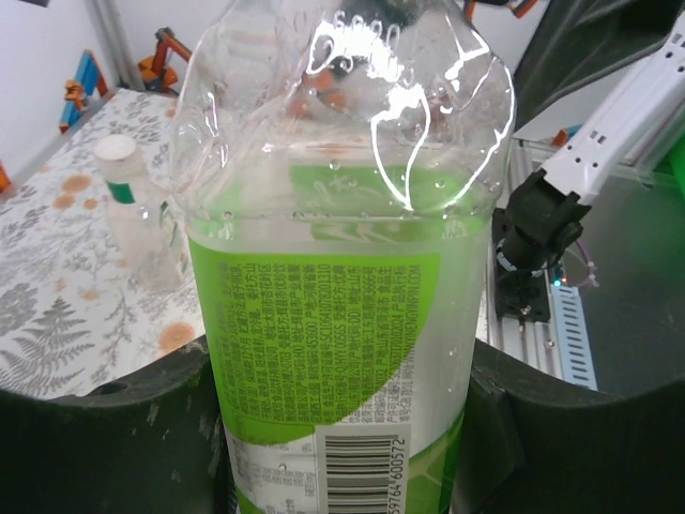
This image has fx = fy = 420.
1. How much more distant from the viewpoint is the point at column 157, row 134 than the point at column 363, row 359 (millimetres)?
Around 664 millimeters
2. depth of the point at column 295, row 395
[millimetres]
Around 72 millimeters
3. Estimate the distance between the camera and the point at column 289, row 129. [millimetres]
Around 63 millimeters
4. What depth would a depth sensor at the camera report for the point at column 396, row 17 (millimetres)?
Around 63 millimeters
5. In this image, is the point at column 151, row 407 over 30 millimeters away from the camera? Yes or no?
Yes
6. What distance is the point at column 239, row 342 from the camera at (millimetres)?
Around 70 millimeters
